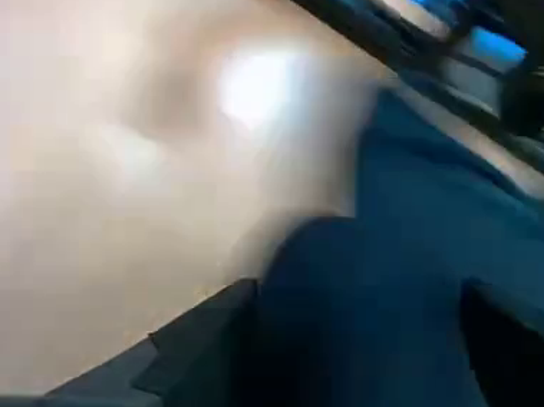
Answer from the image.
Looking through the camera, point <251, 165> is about 307 mm away.
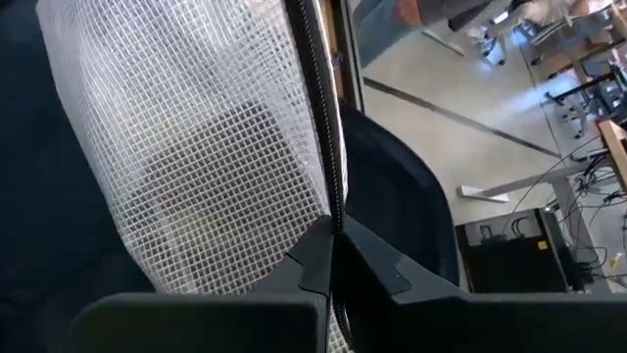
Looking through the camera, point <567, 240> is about 1956 mm away.
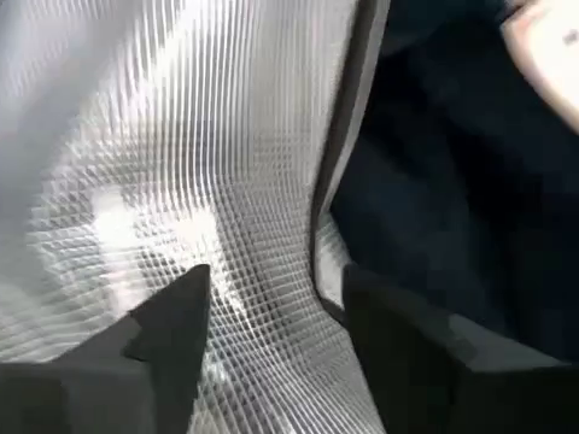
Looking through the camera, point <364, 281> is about 95 mm away.
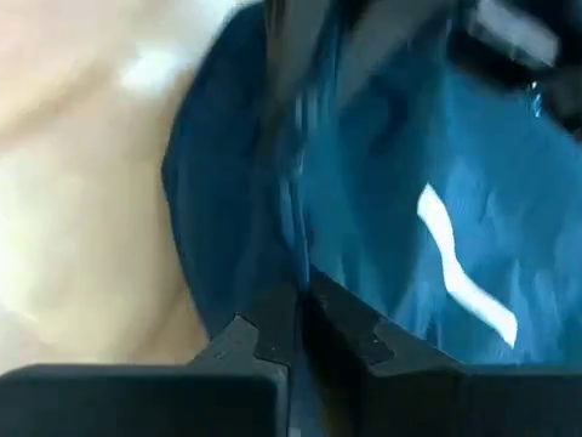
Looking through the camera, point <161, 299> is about 175 mm away.
